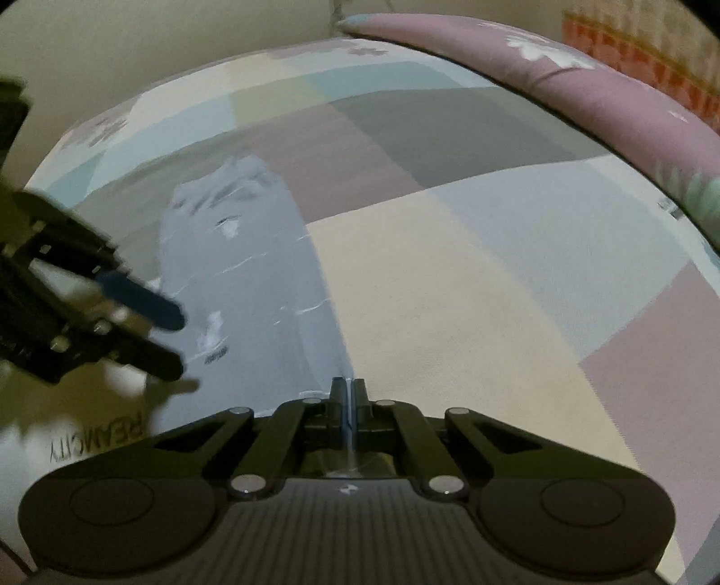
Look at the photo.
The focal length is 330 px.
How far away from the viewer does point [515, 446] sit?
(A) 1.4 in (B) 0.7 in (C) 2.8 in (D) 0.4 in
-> C
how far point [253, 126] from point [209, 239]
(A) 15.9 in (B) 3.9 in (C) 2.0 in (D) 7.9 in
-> D
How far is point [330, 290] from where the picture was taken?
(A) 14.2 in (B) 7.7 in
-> B
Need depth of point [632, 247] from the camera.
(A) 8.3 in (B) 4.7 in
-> A
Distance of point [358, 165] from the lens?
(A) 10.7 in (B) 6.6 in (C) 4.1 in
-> A
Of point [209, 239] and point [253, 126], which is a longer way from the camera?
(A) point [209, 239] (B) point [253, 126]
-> B
